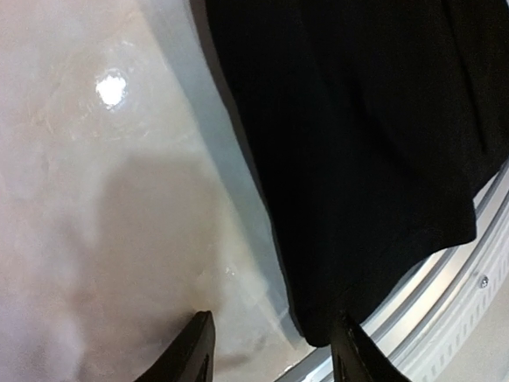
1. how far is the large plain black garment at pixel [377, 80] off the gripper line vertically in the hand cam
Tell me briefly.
7.3 centimetres up relative to the gripper axis.
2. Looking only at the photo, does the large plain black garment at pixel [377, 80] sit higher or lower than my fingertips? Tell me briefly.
The large plain black garment at pixel [377, 80] is higher in the photo.
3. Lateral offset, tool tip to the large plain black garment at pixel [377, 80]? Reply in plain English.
Roughly 4.4 centimetres to the right for the large plain black garment at pixel [377, 80].
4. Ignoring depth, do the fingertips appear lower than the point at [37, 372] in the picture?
No.
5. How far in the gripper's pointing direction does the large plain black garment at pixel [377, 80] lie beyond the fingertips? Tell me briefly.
Estimated 6.0 centimetres.
